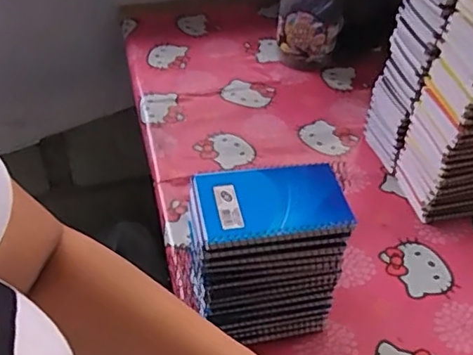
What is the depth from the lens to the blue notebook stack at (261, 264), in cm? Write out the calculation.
Opposite edges: (270, 167), (270, 341)
Real span parallel to the image plane ≈ 17.4 cm
Span in pixels = 341 - 167 = 174 px
Focal length ≈ 560 px
Depth = focal length · real span / span in pixels = 560 · 17.4 / 174 = 56.0 cm
